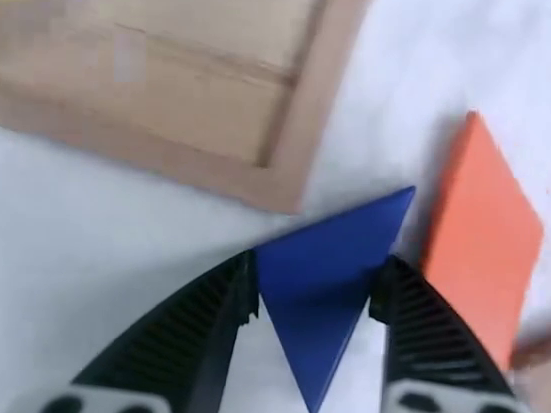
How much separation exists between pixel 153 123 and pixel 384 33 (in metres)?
0.072

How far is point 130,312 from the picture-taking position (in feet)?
0.456

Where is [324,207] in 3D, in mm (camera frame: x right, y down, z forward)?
(15, 0, 140)

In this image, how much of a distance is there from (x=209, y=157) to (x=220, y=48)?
0.031 m

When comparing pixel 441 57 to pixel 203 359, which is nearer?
pixel 203 359

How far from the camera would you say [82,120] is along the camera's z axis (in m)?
0.129

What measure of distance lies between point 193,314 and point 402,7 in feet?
0.334

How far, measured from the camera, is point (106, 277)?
13.7 cm

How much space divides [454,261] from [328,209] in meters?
0.040

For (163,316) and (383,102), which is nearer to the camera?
(163,316)

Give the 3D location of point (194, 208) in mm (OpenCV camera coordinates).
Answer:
(-24, 1, 132)

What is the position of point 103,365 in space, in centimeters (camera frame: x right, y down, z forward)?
(-3.2, 3.0, 8.7)

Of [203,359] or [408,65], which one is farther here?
[408,65]

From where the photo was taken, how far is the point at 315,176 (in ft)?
0.455

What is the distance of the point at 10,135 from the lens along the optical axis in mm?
131

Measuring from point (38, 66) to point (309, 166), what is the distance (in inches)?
3.19

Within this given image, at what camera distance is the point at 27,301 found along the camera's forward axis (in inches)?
5.54

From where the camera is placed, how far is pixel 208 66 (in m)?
0.126

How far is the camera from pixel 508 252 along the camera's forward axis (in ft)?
0.445

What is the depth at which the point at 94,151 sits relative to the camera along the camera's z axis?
0.130 meters

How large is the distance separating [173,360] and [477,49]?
11.6cm
